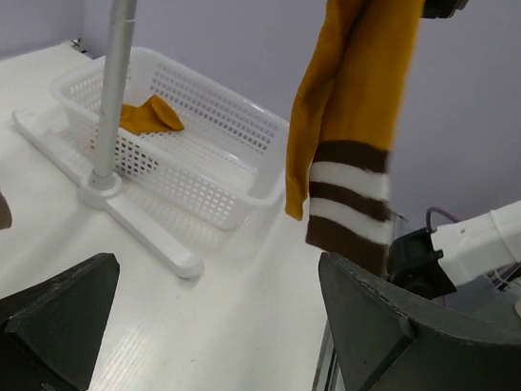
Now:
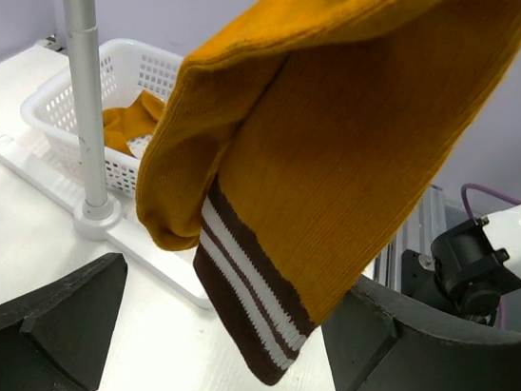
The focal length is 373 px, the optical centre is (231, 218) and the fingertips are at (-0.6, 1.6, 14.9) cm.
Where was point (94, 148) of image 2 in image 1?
[112, 122]
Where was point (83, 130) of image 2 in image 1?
[105, 103]
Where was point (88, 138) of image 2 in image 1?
[108, 111]
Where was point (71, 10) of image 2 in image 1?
[118, 1]
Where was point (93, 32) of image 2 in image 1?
[131, 24]
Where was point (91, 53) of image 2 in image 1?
[126, 41]
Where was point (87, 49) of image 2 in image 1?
[124, 36]
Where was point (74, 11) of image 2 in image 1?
[121, 5]
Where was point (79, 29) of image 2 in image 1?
[121, 18]
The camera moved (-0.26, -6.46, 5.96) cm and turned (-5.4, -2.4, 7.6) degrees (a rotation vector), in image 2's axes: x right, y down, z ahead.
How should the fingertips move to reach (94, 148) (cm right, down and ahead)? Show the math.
In image 1: (112, 122)
Lens distortion: small
Corrected for the turn = (112, 122) rotated by (5.4, 2.4, -7.6) degrees = (112, 101)
Parallax in y = 101 − 148 = -47 px
Pixels from centre = 101 − 218 = -117 px
Depth = (focal length × move down − pixels from centre × move ahead) ÷ parallax = (373 × (-6.46) − (-117) × 5.96) ÷ (-47) = (-2409.58 − (-697.32)) ÷ (-47) = -1712.26 ÷ (-47) = 36.4 cm
Right of the camera = (x − centre x) × depth ÷ focal length = (94 − 231) × 36.4 ÷ 373 = -13.4 cm
Down from the camera = (y − centre y) × depth ÷ focal length = (148 − 218) × 36.4 ÷ 373 = -6.8 cm
Offset = (right, down, depth) − fingertips = (-13.4, -6.8, 36.4) − (-0.6, 1.6, 14.9) = (-12.8, -8.4, 21.5) cm
Would closing now pinch that exact spot? no
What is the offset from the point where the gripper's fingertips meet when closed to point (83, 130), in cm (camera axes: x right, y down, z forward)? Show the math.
In image 1: (105, 103)
Lens distortion: small
Corrected for the turn = (105, 103) rotated by (5.4, 2.4, -7.6) degrees = (102, 83)
Parallax in y = 83 − 130 = -47 px
Pixels from centre = 83 − 218 = -135 px
Depth = (focal length × move down − pixels from centre × move ahead) ÷ parallax = (373 × (-6.46) − (-135) × 5.96) ÷ (-47) = (-2409.58 − (-804.6)) ÷ (-47) = -1604.98 ÷ (-47) = 34.1 cm
Right of the camera ≈ -13.7 cm
Down from the camera ≈ -8.0 cm
Offset = (right, down, depth) − fingertips = (-13.7, -8.0, 34.1) − (-0.6, 1.6, 14.9) = (-13.1, -9.6, 19.2) cm
Would closing now pinch that exact spot? no
